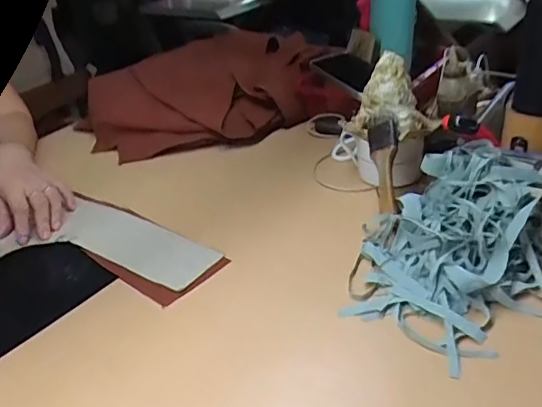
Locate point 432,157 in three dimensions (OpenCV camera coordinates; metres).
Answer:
(0.176, -0.050, 0.553)

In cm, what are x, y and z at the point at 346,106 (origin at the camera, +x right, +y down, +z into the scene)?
(11.4, -14.7, 76.2)

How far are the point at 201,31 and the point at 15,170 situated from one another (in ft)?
3.663

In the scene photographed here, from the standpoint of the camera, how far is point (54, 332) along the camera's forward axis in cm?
49.6

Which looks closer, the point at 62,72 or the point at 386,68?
the point at 386,68

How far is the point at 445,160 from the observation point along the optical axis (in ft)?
1.801

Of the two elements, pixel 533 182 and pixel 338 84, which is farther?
pixel 338 84

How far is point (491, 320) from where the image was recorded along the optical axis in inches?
17.59

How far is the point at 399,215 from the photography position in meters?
0.529

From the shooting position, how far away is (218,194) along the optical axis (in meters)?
0.732

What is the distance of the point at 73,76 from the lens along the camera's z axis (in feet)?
6.887

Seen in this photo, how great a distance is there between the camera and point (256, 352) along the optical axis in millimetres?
457

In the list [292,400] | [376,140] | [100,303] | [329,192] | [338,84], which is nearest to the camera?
[292,400]

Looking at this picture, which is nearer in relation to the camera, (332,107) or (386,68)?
(386,68)

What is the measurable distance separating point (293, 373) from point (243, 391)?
45 mm

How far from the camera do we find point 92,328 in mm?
497

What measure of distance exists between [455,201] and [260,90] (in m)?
0.402

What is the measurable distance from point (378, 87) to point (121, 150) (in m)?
0.445

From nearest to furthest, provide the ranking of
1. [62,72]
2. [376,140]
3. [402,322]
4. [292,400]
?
[292,400] → [402,322] → [376,140] → [62,72]

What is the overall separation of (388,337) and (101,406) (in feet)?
0.818

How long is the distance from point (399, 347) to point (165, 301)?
0.760 ft

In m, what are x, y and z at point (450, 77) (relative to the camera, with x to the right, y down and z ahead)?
(0.236, -0.165, 0.666)

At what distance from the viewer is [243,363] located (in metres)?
0.448
